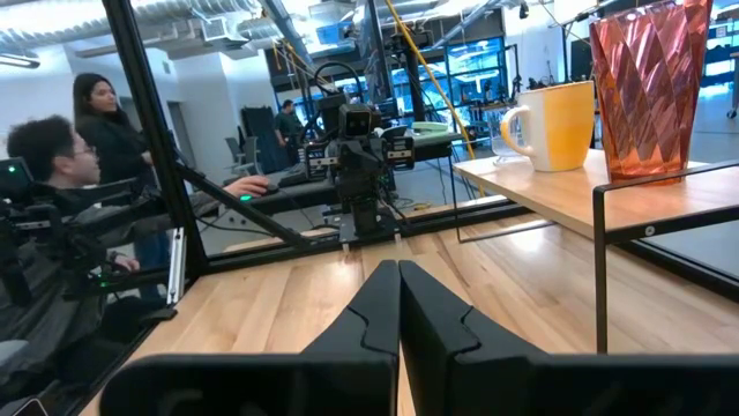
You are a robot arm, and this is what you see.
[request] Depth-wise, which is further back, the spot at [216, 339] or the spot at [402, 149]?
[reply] spot at [402, 149]
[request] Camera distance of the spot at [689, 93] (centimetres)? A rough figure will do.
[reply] 33
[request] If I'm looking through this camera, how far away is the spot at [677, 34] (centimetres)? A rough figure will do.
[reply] 31
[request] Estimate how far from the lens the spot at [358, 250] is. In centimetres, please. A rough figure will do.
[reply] 75
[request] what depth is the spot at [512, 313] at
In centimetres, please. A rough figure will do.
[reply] 45
